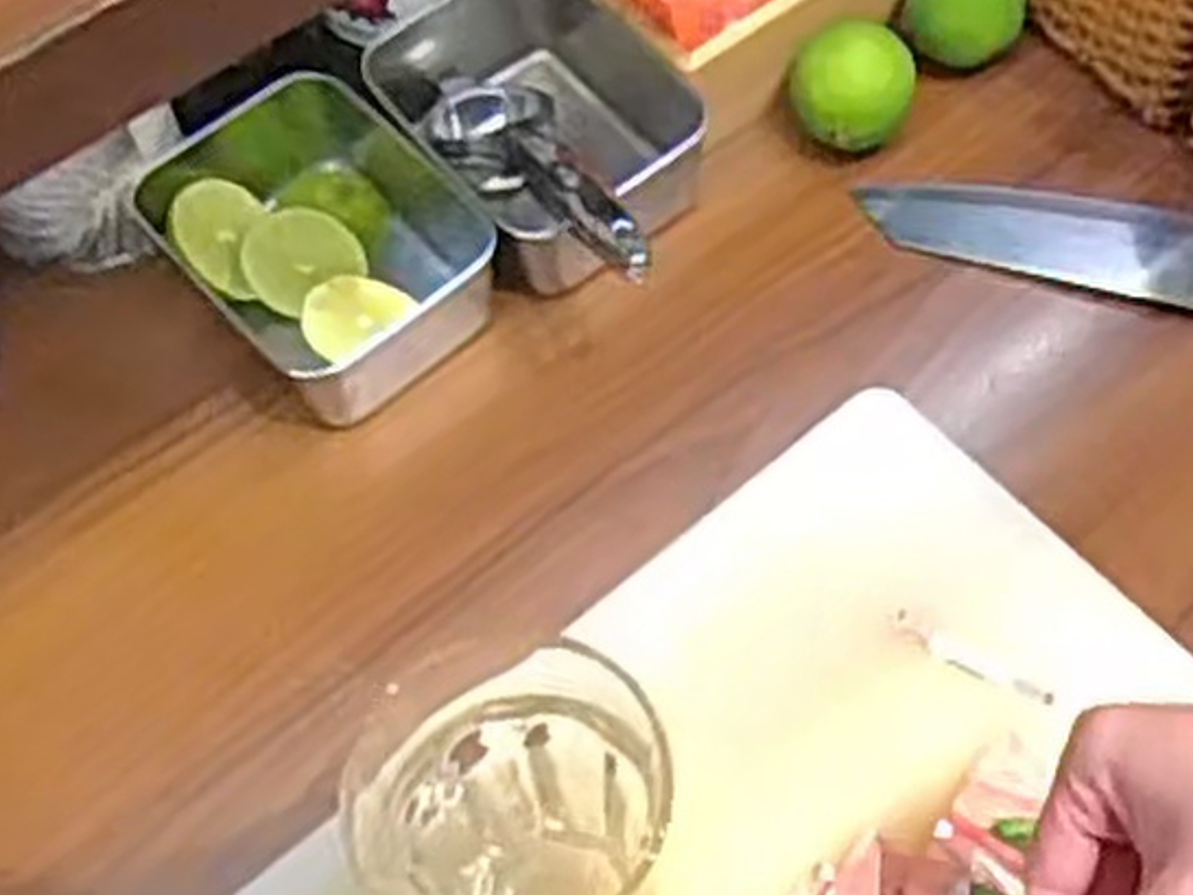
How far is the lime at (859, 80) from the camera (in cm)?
72.6
